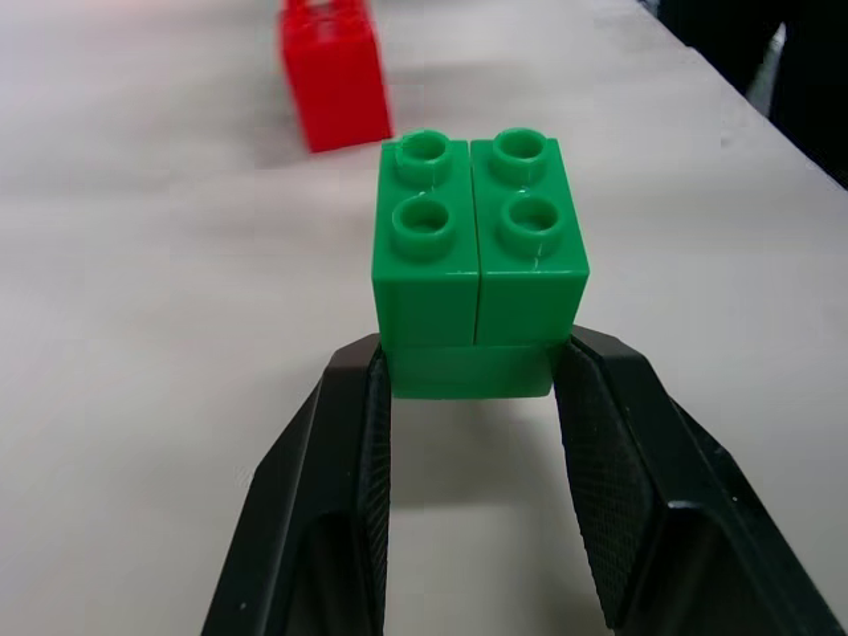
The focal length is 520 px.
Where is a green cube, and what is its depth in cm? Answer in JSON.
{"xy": [472, 263], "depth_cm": 7.8}
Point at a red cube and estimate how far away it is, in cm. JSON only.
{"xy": [334, 73], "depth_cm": 16.6}
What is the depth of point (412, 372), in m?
0.094
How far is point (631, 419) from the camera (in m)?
0.066
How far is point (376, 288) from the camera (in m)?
0.079
